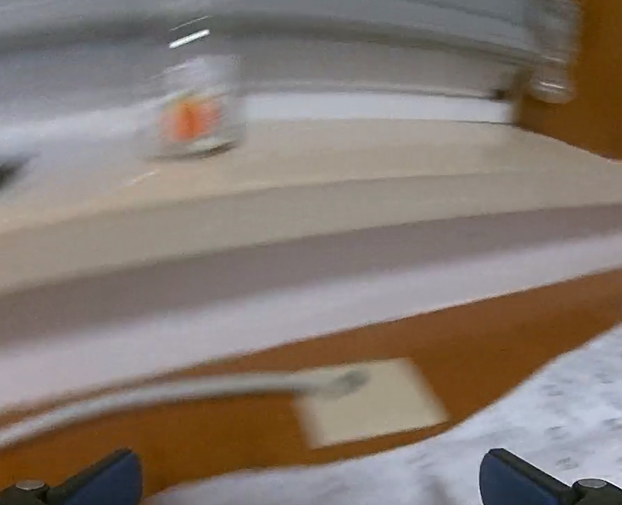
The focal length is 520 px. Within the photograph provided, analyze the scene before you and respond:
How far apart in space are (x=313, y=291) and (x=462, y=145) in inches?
5.40

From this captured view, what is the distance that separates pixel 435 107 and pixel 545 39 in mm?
120

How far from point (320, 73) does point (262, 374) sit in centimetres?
20.8

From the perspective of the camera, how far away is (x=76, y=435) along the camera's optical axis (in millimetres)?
222

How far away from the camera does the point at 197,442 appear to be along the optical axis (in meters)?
0.228

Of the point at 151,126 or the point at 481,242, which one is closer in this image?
the point at 151,126

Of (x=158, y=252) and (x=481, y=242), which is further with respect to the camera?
(x=481, y=242)

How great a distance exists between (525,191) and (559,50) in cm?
18.3

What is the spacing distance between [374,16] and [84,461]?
1.018 ft

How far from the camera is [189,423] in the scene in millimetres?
239

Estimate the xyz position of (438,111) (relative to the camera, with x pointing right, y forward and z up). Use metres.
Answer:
(0.104, 0.415, 0.119)

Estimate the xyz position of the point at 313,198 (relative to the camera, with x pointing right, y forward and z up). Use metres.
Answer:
(0.001, 0.230, 0.024)

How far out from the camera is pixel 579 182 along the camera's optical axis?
32.1cm

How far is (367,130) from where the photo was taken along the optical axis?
33.8 cm

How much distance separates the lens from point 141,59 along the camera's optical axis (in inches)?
11.01

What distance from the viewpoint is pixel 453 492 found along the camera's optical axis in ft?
0.597

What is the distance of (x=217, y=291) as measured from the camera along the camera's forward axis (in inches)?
10.93

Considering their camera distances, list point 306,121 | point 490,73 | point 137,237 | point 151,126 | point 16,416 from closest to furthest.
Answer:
point 137,237 → point 16,416 → point 151,126 → point 306,121 → point 490,73

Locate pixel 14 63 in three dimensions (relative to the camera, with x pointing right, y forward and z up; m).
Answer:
(-0.162, 0.242, 0.110)

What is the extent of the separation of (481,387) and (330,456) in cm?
10.3

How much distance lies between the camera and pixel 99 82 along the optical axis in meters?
0.275

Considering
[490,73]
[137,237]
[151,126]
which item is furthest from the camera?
[490,73]

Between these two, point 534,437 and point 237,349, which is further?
point 237,349
